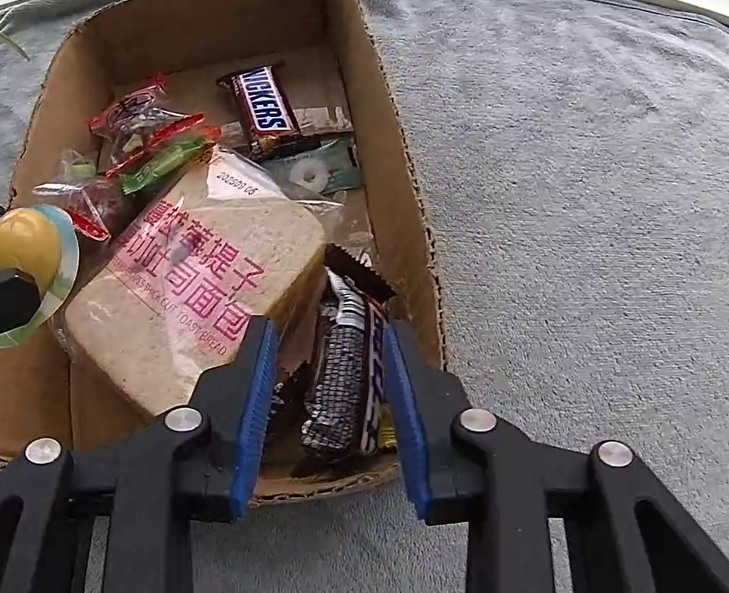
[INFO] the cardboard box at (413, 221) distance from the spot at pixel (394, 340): 0.06 metres.
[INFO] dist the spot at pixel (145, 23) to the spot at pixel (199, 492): 0.27 metres.
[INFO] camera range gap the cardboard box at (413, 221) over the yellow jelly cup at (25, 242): 0.05 metres.
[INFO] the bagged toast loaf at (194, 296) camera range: 0.16 metres.
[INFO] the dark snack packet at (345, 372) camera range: 0.15 metres.
